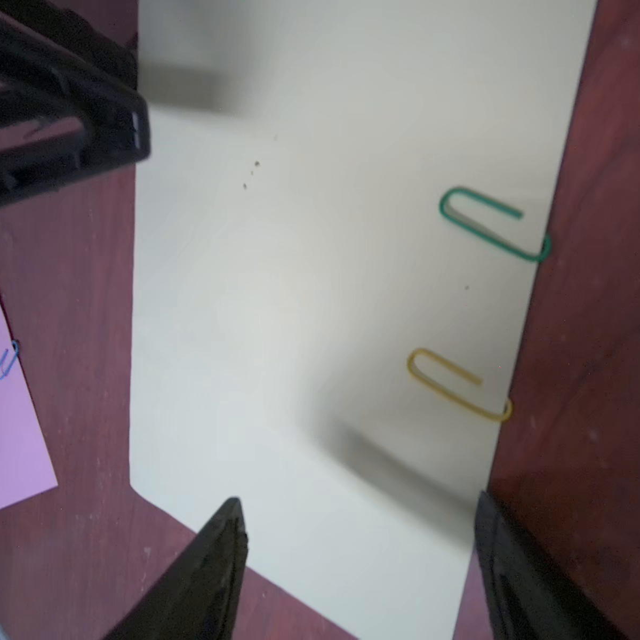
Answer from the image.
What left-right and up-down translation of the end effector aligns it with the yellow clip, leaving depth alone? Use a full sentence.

For a straight-on approach to the yellow clip, shift the end effector 2.3 centimetres to the right and 3.3 centimetres up.

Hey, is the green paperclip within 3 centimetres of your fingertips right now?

no

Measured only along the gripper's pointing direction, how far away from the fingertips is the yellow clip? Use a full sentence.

Moving straight along its axis, the tool tip reaches the level of the yellow clip after 1.7 centimetres.

